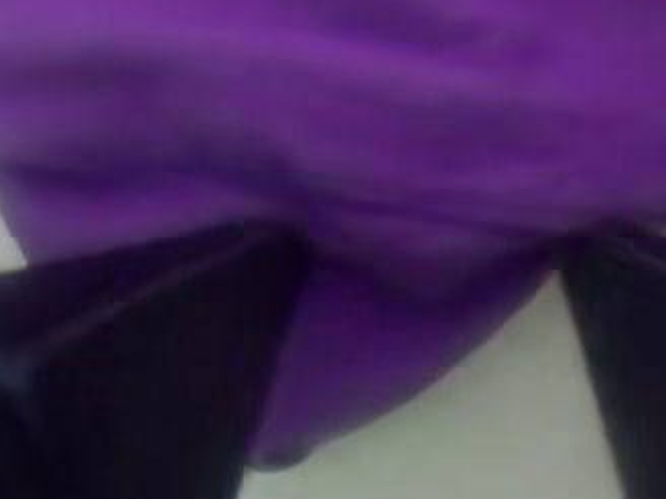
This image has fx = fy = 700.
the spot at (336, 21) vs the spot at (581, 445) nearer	The spot at (336, 21)
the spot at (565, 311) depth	132 millimetres
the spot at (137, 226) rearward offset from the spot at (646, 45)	55 millimetres
